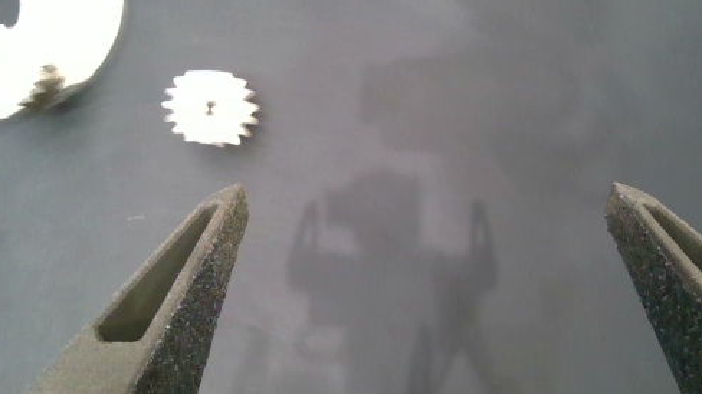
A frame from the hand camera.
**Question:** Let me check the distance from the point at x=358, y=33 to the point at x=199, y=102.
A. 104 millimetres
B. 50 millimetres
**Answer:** A

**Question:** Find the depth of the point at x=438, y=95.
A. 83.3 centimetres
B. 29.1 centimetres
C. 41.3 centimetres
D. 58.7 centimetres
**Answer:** B

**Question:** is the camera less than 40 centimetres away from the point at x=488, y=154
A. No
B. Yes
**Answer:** B

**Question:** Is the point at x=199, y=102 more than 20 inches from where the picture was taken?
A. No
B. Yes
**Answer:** A

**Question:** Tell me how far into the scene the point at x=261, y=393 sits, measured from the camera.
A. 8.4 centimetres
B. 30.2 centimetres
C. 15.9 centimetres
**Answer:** B

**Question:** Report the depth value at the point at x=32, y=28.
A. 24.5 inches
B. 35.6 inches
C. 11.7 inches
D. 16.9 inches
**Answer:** C

